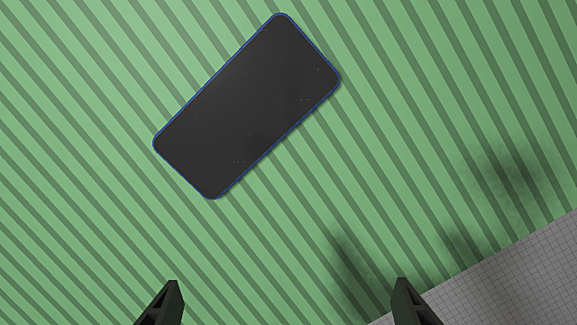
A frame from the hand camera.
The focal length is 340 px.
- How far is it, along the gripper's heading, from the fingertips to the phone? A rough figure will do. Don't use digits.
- eighteen centimetres
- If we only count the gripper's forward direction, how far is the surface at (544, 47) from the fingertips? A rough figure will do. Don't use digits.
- twenty centimetres
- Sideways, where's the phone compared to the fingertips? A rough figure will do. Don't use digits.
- left three centimetres
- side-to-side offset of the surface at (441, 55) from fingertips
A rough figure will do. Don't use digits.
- right thirteen centimetres
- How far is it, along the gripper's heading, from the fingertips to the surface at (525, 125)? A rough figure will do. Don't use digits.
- eighteen centimetres
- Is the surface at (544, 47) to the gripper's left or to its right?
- right
